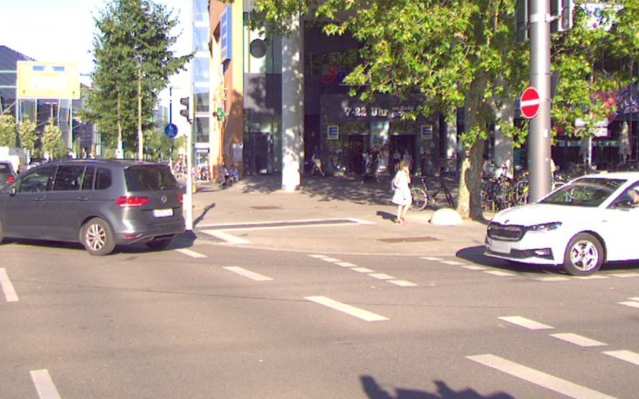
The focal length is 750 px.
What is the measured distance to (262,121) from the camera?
47244 mm

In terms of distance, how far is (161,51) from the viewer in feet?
80.1

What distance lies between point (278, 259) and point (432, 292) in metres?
3.64

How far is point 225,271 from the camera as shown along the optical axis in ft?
33.8

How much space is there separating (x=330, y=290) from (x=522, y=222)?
3748 mm

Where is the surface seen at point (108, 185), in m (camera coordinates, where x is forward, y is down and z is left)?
(12.51, -0.22, 3.59)

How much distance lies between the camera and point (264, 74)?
45713 millimetres

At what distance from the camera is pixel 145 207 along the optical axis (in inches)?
492

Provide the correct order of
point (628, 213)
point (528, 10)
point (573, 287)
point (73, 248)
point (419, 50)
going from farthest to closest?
point (419, 50) → point (528, 10) → point (73, 248) → point (628, 213) → point (573, 287)

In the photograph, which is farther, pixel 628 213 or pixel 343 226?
pixel 343 226

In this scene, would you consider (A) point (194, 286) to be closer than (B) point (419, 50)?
Yes

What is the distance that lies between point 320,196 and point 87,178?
15747mm

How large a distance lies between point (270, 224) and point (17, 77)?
1273 inches

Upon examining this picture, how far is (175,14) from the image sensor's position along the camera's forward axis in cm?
2487

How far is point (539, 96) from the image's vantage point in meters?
15.5

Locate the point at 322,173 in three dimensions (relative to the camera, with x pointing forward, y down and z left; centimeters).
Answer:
(4203, -141, -13)

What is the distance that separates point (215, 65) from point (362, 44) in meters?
34.7

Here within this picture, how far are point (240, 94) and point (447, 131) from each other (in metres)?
14.0

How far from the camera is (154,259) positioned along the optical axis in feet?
37.9

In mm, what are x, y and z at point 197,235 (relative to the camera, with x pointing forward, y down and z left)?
(15825, 748, 2586)

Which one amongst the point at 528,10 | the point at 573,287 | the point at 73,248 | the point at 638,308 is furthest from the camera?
the point at 528,10

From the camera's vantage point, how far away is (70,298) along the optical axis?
7957mm

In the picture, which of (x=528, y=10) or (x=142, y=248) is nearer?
(x=142, y=248)
